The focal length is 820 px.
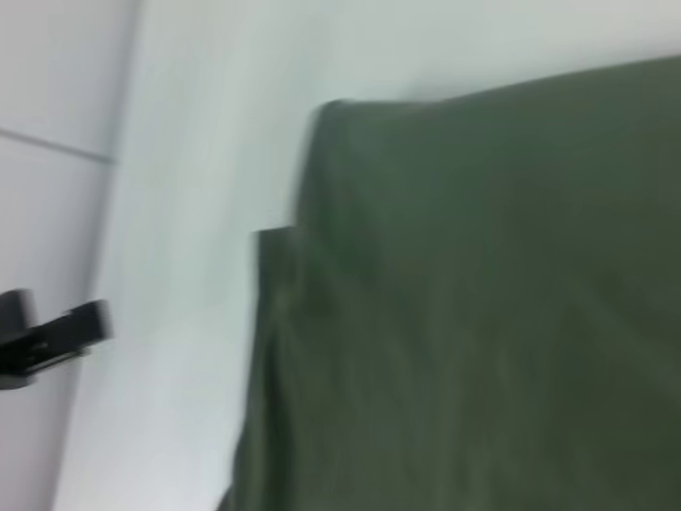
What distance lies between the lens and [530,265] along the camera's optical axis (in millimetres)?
289

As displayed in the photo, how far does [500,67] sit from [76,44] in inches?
21.43

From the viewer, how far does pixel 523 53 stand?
0.32m

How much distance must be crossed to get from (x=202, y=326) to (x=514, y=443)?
0.963 feet

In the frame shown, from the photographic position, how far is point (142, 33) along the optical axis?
0.76m

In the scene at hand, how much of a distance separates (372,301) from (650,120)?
14.6 cm

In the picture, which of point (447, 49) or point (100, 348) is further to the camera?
point (100, 348)

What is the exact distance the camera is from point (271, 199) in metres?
0.48

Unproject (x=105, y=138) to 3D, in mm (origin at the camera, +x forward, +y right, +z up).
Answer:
(779, -223, 111)

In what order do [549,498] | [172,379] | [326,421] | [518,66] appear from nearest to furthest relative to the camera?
[549,498]
[518,66]
[326,421]
[172,379]

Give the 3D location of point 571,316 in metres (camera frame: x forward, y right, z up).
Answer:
(0.273, 0.075, -0.020)

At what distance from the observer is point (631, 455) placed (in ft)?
0.81

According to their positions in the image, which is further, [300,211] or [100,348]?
[100,348]

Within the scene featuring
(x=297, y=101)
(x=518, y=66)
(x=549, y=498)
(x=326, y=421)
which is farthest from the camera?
(x=297, y=101)

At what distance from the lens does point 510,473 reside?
285 millimetres

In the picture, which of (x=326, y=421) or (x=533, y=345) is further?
(x=326, y=421)

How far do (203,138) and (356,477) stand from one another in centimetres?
31.4

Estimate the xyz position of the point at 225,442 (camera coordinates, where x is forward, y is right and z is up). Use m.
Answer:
(0.484, -0.068, -0.110)

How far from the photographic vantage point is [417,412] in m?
0.33

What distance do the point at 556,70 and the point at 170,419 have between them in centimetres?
36.2

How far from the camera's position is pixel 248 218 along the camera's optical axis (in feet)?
1.65

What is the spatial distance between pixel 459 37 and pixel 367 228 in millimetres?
92

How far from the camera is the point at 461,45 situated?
0.36 m
